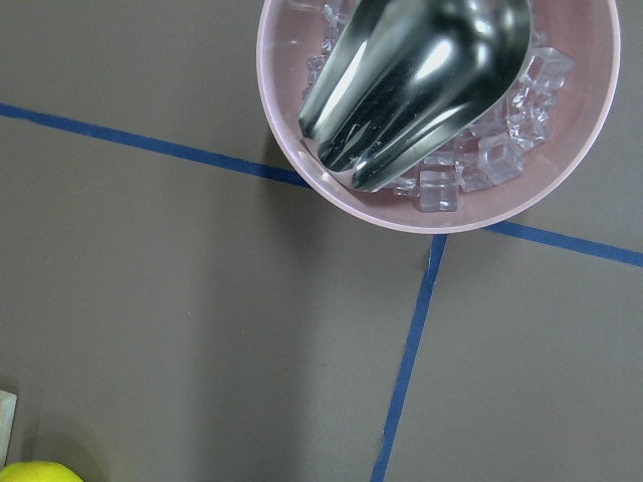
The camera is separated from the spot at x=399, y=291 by 36.5 cm.
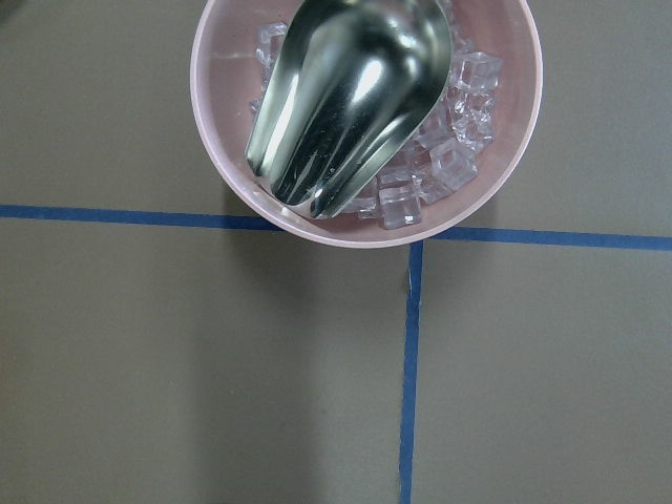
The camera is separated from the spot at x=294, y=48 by 29.2 cm.
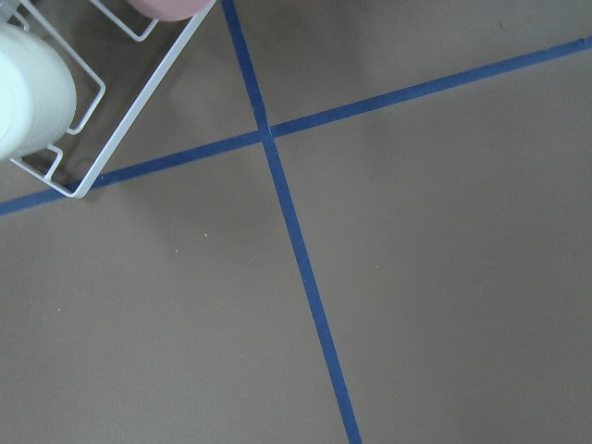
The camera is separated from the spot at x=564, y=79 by 33.9 cm.
